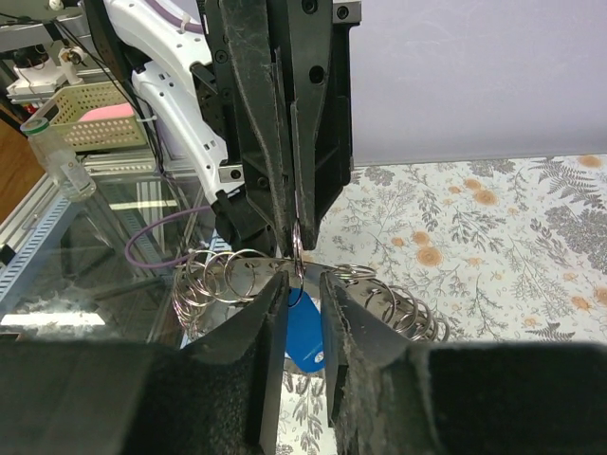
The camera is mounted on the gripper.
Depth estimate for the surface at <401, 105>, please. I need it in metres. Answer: 0.741 metres
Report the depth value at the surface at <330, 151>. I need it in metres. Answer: 0.200 metres
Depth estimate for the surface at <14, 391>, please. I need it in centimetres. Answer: 3.2 centimetres
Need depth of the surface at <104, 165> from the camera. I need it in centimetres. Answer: 87.3 centimetres
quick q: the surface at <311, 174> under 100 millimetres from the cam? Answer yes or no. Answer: No
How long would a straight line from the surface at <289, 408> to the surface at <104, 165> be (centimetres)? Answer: 72.7 centimetres
